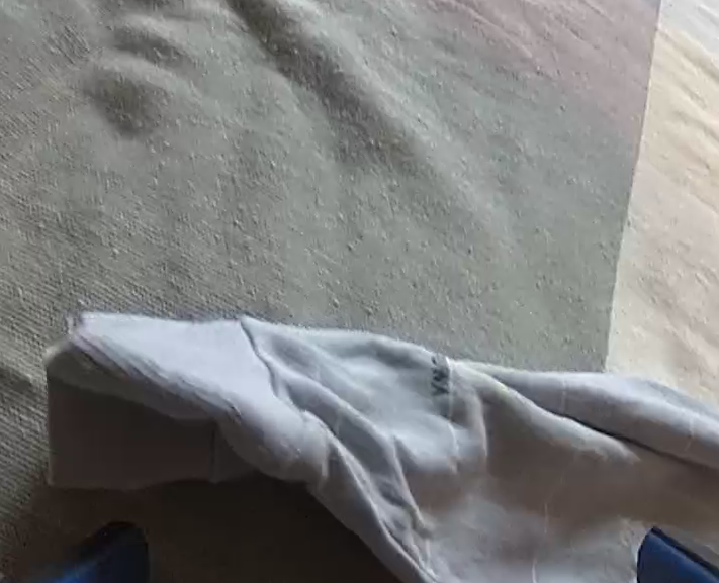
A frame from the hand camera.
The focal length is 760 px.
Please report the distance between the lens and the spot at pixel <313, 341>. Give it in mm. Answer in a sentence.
The spot at pixel <313, 341> sits 188 millimetres from the camera.
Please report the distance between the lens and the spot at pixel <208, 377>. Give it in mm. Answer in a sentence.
The spot at pixel <208, 377> sits 155 millimetres from the camera.
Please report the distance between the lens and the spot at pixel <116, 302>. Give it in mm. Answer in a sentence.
The spot at pixel <116, 302> sits 192 millimetres from the camera.
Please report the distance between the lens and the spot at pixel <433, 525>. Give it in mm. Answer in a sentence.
The spot at pixel <433, 525> sits 190 millimetres from the camera.
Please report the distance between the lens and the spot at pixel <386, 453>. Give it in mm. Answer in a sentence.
The spot at pixel <386, 453> sits 177 millimetres from the camera.
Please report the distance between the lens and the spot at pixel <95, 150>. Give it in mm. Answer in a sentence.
The spot at pixel <95, 150> sits 208 millimetres from the camera.
